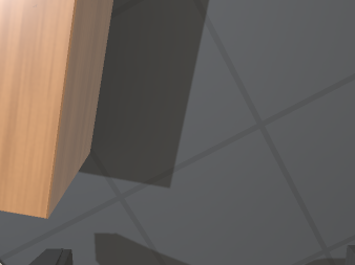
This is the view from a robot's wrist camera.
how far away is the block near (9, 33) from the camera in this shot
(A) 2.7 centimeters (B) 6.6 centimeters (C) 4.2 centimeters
B

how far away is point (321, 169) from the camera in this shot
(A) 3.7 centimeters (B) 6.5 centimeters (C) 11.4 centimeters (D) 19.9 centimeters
C

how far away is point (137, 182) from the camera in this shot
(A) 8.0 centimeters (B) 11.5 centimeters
B

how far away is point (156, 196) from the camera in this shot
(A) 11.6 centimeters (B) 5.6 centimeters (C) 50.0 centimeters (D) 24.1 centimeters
A

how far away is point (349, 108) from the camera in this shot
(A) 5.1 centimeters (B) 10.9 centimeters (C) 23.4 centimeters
B

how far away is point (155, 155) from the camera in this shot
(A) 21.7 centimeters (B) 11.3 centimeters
B

